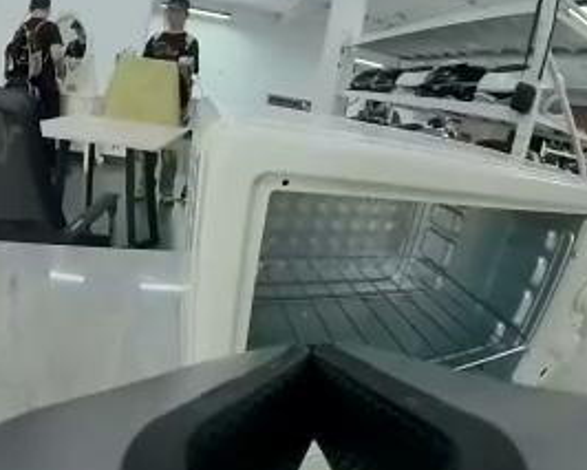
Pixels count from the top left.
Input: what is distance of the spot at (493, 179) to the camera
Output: ~168 millimetres.
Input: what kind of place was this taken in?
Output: It's an indoor workspace or lab with white walls, desks and storage shelves.
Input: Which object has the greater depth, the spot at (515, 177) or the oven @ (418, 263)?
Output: The oven @ (418, 263).
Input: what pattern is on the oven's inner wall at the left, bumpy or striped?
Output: Bumpy
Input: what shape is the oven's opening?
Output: Roughly rectangular, rounded corner
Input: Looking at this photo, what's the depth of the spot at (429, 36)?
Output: ~1611 millimetres.
